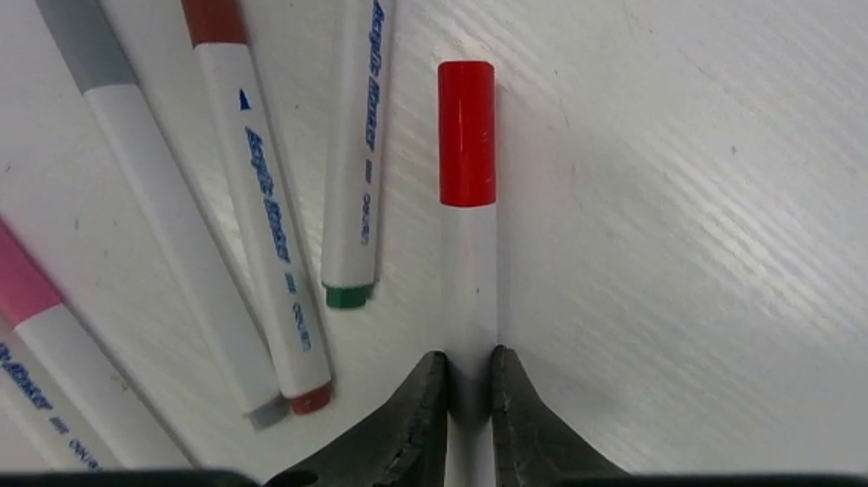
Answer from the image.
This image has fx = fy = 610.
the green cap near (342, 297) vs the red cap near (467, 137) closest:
red cap
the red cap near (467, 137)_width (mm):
12
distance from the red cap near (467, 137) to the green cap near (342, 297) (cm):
5.1
